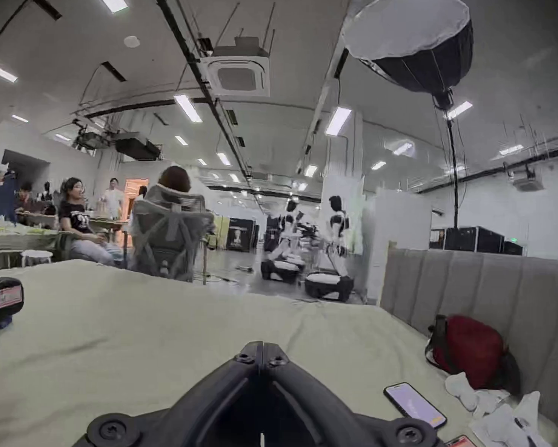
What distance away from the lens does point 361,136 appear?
6.19 metres

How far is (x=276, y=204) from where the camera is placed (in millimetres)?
8581

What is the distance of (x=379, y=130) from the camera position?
6.60 metres

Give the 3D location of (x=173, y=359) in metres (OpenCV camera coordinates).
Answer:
(-0.238, 0.301, 0.378)

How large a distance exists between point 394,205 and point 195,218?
2922mm

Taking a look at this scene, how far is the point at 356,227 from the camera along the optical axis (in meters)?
3.77

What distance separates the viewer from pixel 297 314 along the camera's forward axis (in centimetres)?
83.9

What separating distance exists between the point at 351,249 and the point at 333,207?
2.821 ft

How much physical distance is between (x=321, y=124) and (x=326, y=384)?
7.58 m

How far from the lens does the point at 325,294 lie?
2914 mm

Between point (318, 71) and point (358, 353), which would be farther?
point (318, 71)

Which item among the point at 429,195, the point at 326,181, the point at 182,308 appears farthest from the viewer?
the point at 429,195

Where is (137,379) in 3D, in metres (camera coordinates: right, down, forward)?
(-0.268, 0.288, 0.271)

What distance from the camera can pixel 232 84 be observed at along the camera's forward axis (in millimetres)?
3132

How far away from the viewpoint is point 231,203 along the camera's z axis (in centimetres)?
867.8

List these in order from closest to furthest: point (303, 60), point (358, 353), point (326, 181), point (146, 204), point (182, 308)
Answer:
1. point (358, 353)
2. point (182, 308)
3. point (146, 204)
4. point (303, 60)
5. point (326, 181)

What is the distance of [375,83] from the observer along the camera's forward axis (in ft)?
14.91

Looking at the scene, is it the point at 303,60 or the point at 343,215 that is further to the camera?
the point at 303,60

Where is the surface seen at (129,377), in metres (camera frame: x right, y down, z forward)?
(-0.286, 0.285, 0.269)

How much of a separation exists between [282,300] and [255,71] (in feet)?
10.82

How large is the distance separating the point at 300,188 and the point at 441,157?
6.02m

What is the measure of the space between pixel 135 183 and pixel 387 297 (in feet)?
27.44

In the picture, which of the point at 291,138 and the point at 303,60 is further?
the point at 291,138
